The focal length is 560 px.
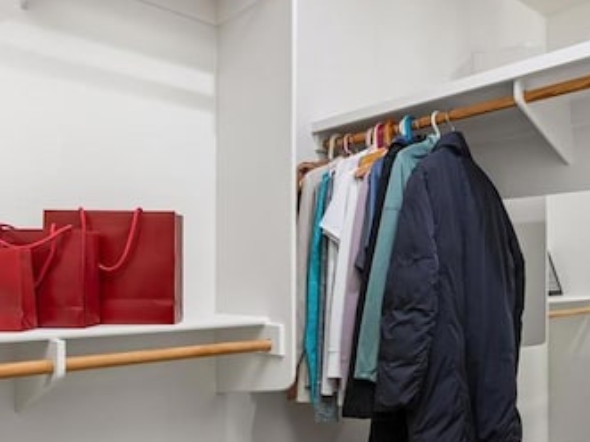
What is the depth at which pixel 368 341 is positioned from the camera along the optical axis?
4.84ft

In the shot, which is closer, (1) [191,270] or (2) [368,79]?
(1) [191,270]

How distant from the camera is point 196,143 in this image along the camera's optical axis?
1820mm

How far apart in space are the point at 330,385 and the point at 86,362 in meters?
0.70

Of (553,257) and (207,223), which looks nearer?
(207,223)

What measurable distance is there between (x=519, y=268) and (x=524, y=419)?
1574mm

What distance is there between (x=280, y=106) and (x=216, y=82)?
336 millimetres

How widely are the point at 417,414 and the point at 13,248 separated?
3.26 feet

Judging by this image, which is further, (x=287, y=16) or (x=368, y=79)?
(x=368, y=79)

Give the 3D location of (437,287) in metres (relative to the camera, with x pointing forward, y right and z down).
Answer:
(1.40, 0.37, 0.17)

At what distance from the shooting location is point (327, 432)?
2.03 meters

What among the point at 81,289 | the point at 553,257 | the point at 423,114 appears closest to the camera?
the point at 81,289

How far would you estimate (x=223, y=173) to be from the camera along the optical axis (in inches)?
71.8

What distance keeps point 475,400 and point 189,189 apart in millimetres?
1047

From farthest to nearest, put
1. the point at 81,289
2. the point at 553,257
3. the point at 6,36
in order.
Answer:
the point at 553,257
the point at 6,36
the point at 81,289

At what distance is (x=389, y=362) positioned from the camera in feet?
4.51

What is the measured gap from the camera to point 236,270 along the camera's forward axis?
1.75m

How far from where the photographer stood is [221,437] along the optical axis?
1755 mm

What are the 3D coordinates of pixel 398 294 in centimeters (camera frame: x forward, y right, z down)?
(141, 27, 19)

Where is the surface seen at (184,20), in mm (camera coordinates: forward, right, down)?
(1813, -326, -600)

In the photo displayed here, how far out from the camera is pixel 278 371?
62.2 inches

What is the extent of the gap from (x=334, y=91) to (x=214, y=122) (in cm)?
56

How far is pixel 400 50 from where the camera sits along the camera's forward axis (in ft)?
8.13
